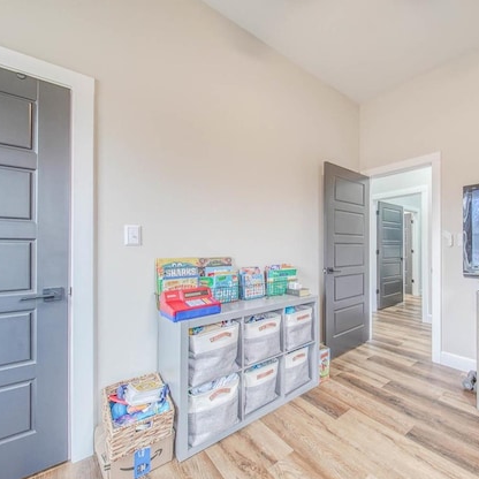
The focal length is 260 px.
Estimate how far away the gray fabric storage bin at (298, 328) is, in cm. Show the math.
Opposite edges: (293, 307), (293, 349)
Actual size: about 31.9 cm
Size in the image = 349 - 307 = 42 px
Distance from the camera = focal length * actual size / size in the image = 260 * 31.9 / 42 = 197.5 cm
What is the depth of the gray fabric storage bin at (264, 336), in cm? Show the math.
Opposite edges: (261, 314), (261, 361)
Actual size: about 31.8 cm
Size in the image = 361 - 314 = 47 px
Distance from the camera = focal length * actual size / size in the image = 260 * 31.8 / 47 = 175.9 cm
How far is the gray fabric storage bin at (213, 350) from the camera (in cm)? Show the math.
Opposite edges: (213, 324), (213, 381)
Actual size: about 32.5 cm
Size in the image = 381 - 324 = 57 px
Distance from the camera = focal length * actual size / size in the image = 260 * 32.5 / 57 = 148.2 cm
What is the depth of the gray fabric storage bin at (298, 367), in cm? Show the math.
Opposite edges: (308, 346), (284, 394)
Actual size: about 40.4 cm
Size in the image = sqrt((308 - 284)^2 + (394 - 346)^2) = 54 px
Distance from the camera = focal length * actual size / size in the image = 260 * 40.4 / 54 = 194.5 cm
